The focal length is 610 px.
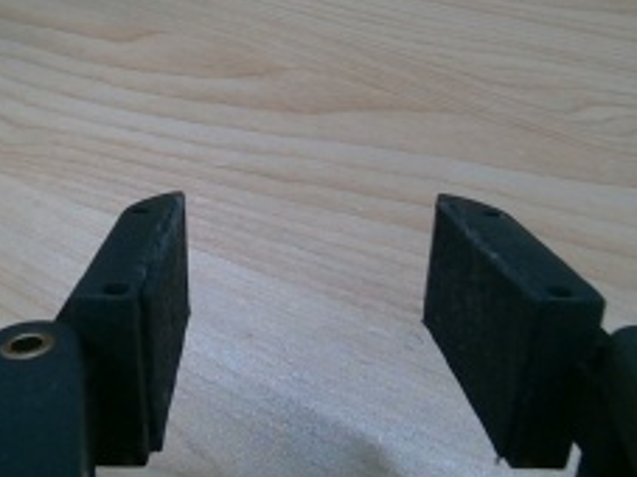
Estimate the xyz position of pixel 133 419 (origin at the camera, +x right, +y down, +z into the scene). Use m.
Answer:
(-0.023, 0.022, 0.074)

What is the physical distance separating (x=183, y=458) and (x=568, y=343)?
85 millimetres

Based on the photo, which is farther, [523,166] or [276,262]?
[523,166]

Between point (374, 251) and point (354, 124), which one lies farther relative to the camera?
point (354, 124)

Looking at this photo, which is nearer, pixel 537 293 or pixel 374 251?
pixel 537 293

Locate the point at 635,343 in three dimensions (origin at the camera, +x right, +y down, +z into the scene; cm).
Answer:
(3.5, 1.2, 7.3)

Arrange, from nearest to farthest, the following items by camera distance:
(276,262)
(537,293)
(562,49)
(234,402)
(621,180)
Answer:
(537,293) < (234,402) < (276,262) < (621,180) < (562,49)

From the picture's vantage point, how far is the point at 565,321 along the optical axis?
0.075m

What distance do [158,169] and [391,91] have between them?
8.5 centimetres

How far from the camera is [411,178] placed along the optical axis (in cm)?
18.6

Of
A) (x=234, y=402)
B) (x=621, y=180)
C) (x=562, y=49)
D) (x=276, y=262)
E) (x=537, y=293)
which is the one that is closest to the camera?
(x=537, y=293)

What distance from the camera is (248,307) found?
0.152 meters

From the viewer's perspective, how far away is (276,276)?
0.522ft

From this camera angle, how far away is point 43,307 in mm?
147

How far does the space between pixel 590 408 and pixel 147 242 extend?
0.060 metres

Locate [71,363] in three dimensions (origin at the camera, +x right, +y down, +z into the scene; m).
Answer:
(-0.026, 0.013, 0.063)

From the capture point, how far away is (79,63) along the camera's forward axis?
21.0 cm

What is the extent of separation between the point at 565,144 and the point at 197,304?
128 millimetres

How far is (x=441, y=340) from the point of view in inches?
4.01

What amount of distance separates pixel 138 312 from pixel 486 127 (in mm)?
158

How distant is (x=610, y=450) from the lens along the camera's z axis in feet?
0.231

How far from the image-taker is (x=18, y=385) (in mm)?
59

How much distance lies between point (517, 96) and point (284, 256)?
0.107m
